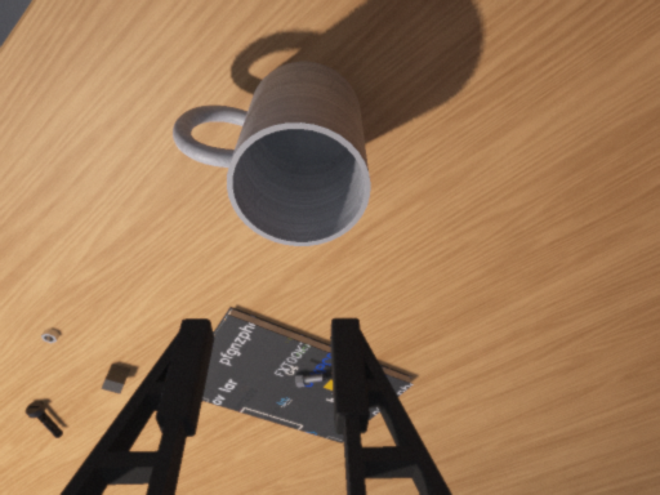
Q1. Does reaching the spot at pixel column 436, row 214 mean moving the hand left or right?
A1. right

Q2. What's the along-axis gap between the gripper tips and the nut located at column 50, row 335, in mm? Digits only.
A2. 206

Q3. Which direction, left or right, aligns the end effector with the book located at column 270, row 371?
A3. left

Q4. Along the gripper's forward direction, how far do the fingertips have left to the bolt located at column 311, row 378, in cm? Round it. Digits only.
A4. 18

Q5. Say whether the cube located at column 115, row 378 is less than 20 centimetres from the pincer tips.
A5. No.

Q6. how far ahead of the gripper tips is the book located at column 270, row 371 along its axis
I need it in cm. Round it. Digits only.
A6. 19

